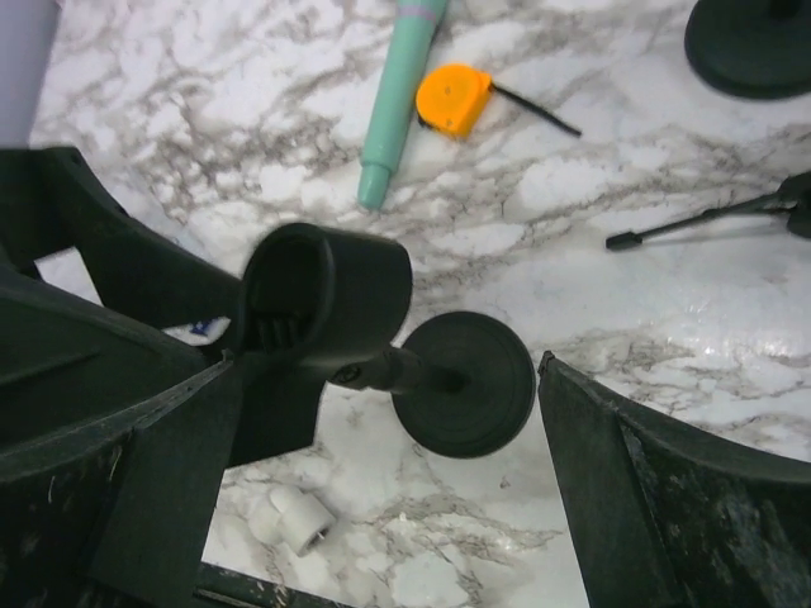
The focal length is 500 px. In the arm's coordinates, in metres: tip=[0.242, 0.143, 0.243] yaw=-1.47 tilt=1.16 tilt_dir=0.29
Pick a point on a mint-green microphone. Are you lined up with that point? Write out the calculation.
Mint-green microphone: at (418, 31)
Where the gripper would land if lowered vertically: (526, 407)
Gap right in the picture ≈ -0.064 m
Gap up in the picture ≈ 0.312 m
Picture right, in the arm's axes = (cos(yaw), sin(yaw)) = (cos(-1.47), sin(-1.47)) = (0.101, -0.995)
Picture up, in the arm's axes = (-sin(yaw), cos(yaw)) = (0.995, 0.101)
Move = gap right × picture right + gap up × picture up = -0.064 × (0.101, -0.995) + 0.312 × (0.995, 0.101) = (0.304, 0.095) m
Target = tip + move = (0.242, 0.143) + (0.304, 0.095) = (0.546, 0.238) m
Length of the move = √(0.304² + 0.095²) = 0.318 m
Lined up (within 0.02 m)? 0.318 ≥ 0.02, so no
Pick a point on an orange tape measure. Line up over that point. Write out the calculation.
Orange tape measure: at (454, 94)
Where the gripper would land if lowered vertically: (526, 407)
Gap right in the picture ≈ -0.040 m
Gap up in the picture ≈ 0.252 m
Picture right, in the arm's axes = (cos(yaw), sin(yaw)) = (cos(-1.47), sin(-1.47)) = (0.101, -0.995)
Picture up, in the arm's axes = (-sin(yaw), cos(yaw)) = (0.995, 0.101)
Move = gap right × picture right + gap up × picture up = -0.040 × (0.101, -0.995) + 0.252 × (0.995, 0.101) = (0.247, 0.065) m
Target = tip + move = (0.242, 0.143) + (0.247, 0.065) = (0.489, 0.208) m
Length of the move = √(0.247² + 0.065²) = 0.255 m
Lined up already (within 0.02 m)? 0.255 ≥ 0.02, so no
